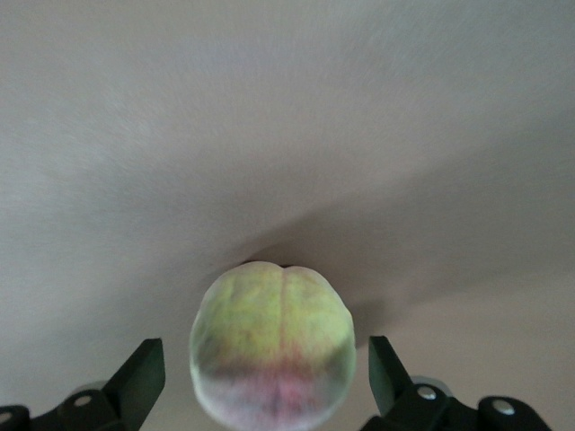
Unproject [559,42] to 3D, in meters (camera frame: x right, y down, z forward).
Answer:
(0.110, -0.071, 0.141)

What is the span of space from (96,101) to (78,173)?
0.036 meters

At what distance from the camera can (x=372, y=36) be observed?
0.143 meters

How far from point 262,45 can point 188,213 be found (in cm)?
8.4

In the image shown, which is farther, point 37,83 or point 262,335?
point 37,83

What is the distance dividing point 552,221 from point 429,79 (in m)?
0.093

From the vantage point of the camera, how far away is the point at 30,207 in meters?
0.172

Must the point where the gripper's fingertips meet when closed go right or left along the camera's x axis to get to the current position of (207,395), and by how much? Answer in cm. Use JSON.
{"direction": "left", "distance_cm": 2.1}

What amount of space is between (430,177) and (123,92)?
0.145 metres

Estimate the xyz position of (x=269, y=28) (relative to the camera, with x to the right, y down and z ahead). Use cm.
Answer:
(-0.8, -7.8, 14.3)

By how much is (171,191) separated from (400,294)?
5.05 inches

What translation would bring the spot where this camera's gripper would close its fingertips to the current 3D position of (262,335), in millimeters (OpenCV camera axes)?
(1, -15, -34)

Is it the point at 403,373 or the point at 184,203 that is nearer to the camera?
the point at 403,373

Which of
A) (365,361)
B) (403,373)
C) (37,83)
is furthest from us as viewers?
(365,361)

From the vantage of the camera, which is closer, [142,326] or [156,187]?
[156,187]

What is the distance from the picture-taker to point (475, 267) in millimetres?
176

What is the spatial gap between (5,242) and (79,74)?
0.320 feet

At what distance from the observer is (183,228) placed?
17.4cm

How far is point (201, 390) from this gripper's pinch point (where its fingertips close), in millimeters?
38

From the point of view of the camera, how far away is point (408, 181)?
0.163 m

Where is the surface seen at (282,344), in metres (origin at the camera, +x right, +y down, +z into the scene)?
(-0.003, 0.047, 0.129)

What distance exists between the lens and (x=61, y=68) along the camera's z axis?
0.151 m

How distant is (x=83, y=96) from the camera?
0.154 metres

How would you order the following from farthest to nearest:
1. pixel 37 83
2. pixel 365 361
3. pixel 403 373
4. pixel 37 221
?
pixel 365 361, pixel 37 221, pixel 37 83, pixel 403 373

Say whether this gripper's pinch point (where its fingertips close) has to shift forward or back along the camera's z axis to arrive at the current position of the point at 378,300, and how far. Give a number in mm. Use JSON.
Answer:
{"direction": "forward", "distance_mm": 21}

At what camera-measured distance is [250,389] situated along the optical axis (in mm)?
127

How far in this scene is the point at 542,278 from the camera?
0.582 ft
